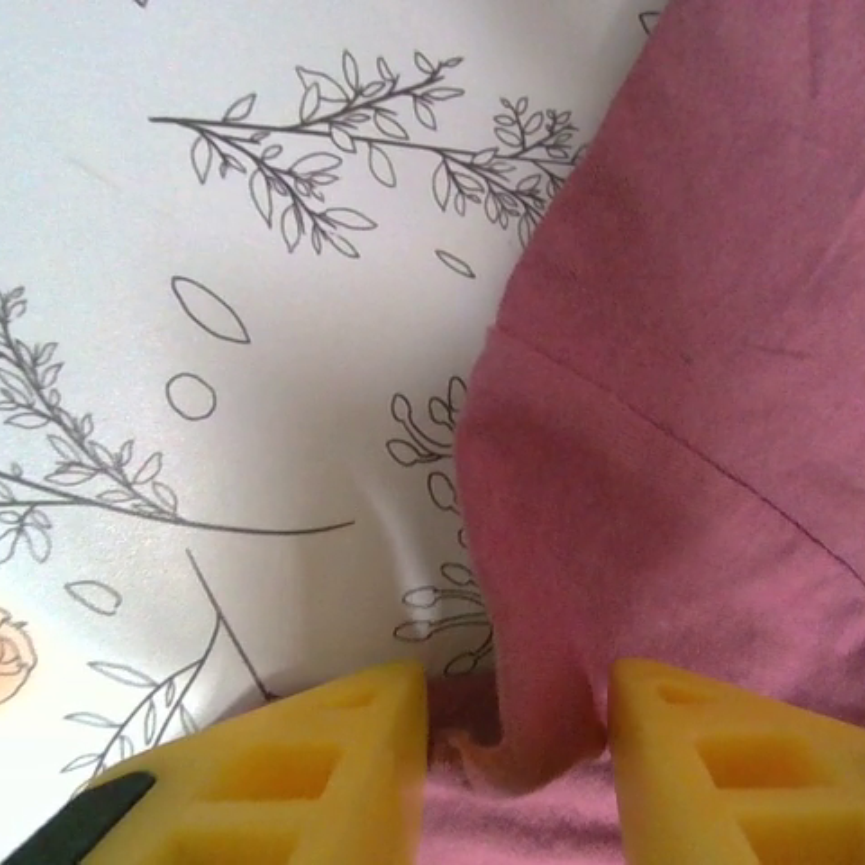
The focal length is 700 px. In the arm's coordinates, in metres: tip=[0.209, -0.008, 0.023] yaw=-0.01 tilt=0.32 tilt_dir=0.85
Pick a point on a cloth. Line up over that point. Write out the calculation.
Cloth: at (764, 442)
Going straight down, the gripper lands at: (518, 689)
Offset right in the image ≈ 0.040 m
Offset up in the image ≈ 0.030 m
Image right, in the arm's axes = (cos(yaw), sin(yaw)) = (cos(-0.01), sin(-0.01)) = (1.000, -0.010)
Image up, in the arm's axes = (-sin(yaw), cos(yaw)) = (0.010, 1.000)
Move = offset right × image right + offset up × image up = 0.040 × (1.000, -0.010) + 0.030 × (0.010, 1.000) = (0.040, 0.030) m
New position = tip + move = (0.209, -0.008) + (0.040, 0.030) = (0.249, 0.022) m
Length of the move = √(0.040² + 0.030²) = 0.050 m
Lined up already (within 0.02 m)? 0.050 ≥ 0.02, so no
